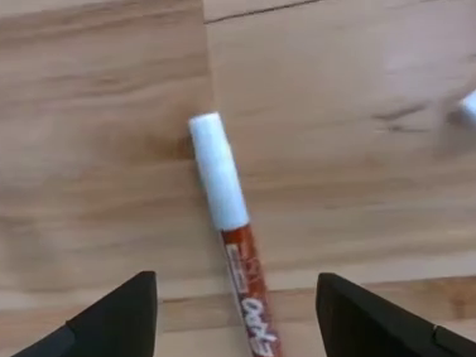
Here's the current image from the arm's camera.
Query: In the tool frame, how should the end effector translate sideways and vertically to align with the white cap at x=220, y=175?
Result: left by 0.006 meters, up by 0.029 meters
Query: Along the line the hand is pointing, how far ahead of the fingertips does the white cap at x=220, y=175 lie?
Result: 0.015 meters
